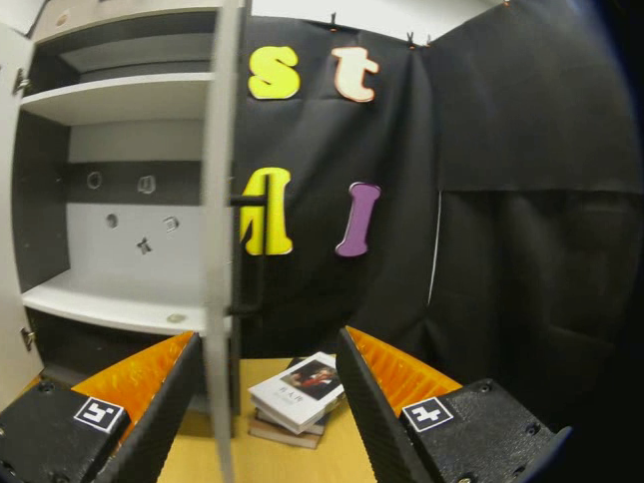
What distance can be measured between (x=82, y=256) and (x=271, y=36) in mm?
1073

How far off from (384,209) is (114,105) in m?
0.963

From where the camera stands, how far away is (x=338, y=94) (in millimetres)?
975

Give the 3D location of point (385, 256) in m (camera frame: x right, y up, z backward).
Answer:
(0.252, -0.069, -1.162)

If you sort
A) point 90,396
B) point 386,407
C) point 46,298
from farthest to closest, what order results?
point 46,298
point 386,407
point 90,396

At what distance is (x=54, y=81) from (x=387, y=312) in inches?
59.09

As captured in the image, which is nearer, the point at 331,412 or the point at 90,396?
the point at 90,396

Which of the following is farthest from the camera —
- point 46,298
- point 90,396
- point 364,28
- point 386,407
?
point 364,28

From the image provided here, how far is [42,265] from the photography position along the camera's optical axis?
1.676 feet

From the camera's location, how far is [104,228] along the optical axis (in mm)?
667

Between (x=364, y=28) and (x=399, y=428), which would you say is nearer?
(x=399, y=428)

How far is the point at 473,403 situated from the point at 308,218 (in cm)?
97.8

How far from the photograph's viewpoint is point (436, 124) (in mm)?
1063

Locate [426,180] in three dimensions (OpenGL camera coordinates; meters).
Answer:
(0.423, 0.264, -1.115)

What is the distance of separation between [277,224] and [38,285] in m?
0.783

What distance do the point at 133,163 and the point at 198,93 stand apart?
346 mm

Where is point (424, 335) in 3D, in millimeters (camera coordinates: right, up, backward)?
(493, -486, -1263)

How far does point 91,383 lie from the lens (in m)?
0.075

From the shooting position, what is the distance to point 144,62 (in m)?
0.554

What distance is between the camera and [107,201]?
25.81 inches

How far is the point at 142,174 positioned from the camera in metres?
0.669

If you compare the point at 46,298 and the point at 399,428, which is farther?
the point at 46,298

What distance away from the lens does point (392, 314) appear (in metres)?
1.232
